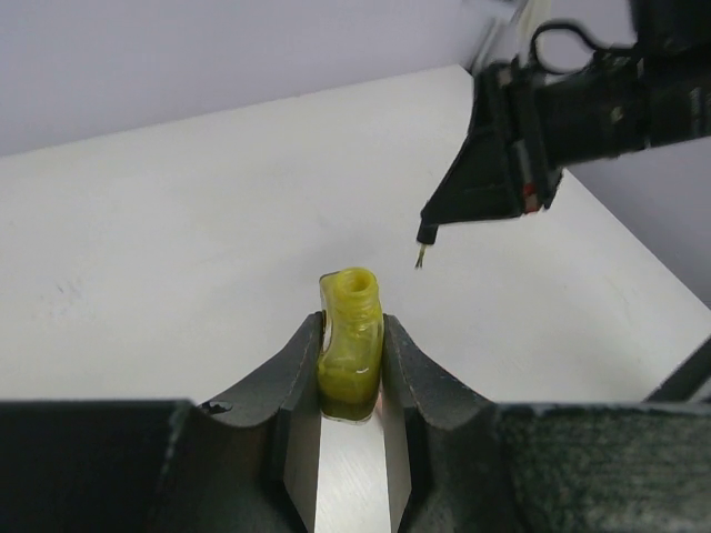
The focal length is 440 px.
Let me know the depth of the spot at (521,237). 696 mm.
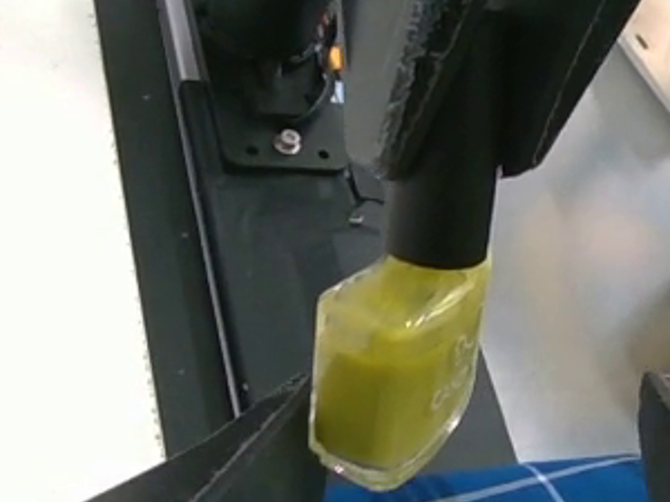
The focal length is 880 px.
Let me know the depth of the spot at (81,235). 422 mm.
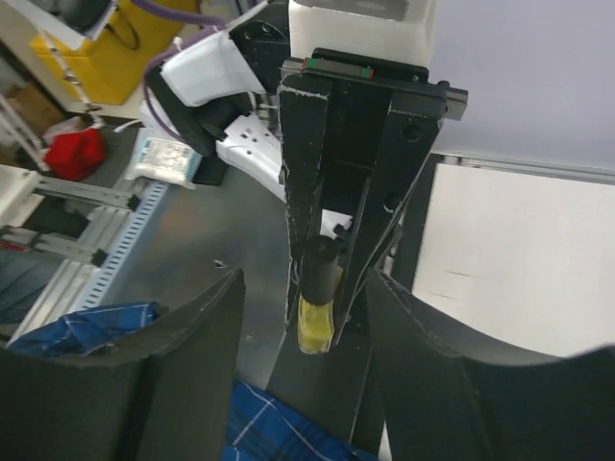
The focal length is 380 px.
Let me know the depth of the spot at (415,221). 619 mm.
